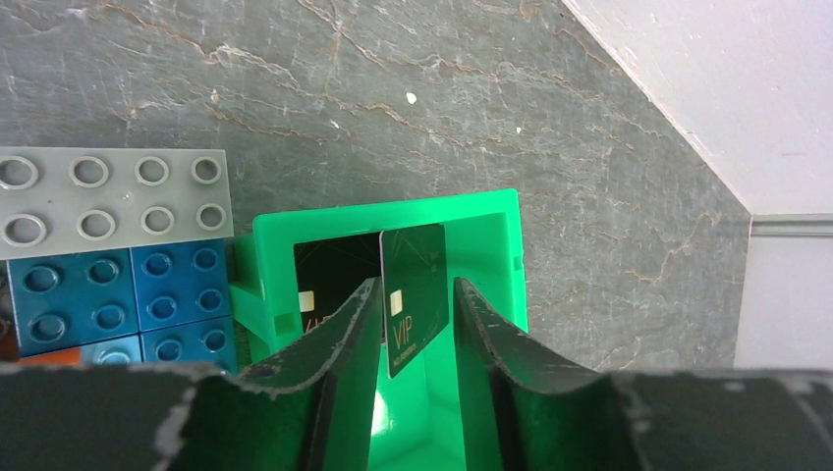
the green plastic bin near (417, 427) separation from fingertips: 14.9 cm
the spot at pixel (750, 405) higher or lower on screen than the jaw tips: lower
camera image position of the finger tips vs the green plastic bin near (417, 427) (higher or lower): higher
